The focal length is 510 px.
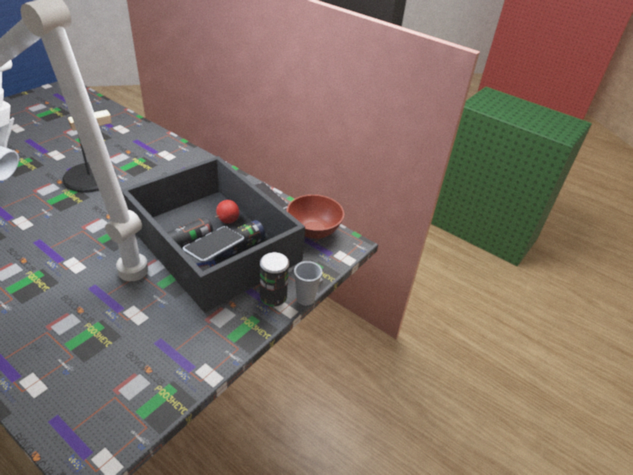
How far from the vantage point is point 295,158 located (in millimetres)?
1959

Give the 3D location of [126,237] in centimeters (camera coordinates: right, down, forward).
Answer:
(-43.5, -0.1, 116.3)

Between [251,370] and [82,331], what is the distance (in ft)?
2.990

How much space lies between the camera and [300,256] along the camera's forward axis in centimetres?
133.0

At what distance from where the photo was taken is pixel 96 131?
3.388 ft

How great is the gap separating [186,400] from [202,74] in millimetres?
1455

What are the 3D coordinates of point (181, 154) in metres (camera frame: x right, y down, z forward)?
(-0.452, -0.277, 1.700)

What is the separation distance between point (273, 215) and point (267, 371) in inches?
32.62

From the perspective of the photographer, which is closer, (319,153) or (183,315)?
(183,315)

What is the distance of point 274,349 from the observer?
2.026 m

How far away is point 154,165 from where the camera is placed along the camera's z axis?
164.2 centimetres

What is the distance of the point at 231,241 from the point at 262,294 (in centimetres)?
16.9

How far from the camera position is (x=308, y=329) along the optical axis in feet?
6.940

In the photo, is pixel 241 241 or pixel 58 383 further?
pixel 241 241

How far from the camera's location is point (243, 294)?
1.244 m

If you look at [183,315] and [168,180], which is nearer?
[183,315]

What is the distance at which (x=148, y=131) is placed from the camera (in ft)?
5.908

